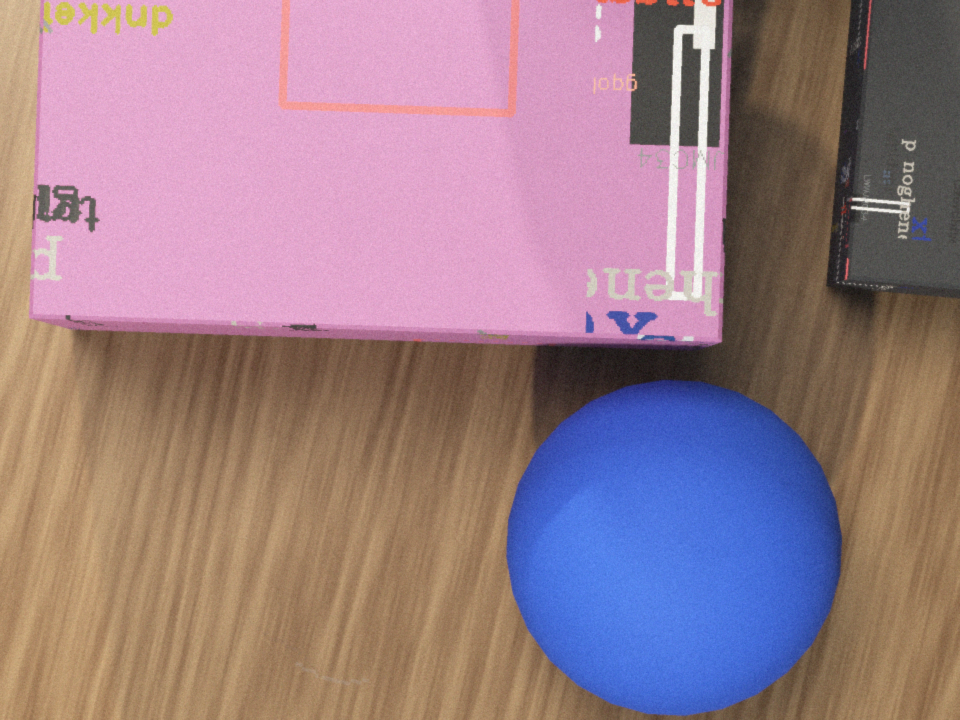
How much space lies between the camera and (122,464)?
76.5cm

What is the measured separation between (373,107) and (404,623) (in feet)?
0.41

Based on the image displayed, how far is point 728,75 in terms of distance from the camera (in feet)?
2.27

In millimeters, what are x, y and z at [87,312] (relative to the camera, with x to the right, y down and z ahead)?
(-74, -9, 689)

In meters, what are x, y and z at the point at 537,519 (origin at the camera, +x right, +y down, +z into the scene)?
(0.011, 0.031, 0.714)

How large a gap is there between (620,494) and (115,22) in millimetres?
131

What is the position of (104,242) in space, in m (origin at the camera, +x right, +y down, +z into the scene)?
(-0.070, -0.022, 0.689)

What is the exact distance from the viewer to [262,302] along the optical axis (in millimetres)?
689

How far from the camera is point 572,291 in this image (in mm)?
690

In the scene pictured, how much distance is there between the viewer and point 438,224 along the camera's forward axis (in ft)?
2.26

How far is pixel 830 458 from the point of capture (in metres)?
0.77

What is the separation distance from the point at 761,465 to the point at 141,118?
0.14 metres

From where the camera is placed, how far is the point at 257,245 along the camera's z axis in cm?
68.9

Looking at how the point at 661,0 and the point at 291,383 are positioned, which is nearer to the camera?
the point at 661,0

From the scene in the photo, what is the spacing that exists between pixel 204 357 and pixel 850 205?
0.14 meters

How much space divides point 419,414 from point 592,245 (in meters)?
0.09

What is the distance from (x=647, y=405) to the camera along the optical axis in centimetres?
71.6

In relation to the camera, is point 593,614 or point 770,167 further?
point 770,167

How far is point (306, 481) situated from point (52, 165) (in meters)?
0.11

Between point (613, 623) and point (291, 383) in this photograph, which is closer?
point (613, 623)

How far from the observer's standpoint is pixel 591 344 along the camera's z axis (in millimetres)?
743
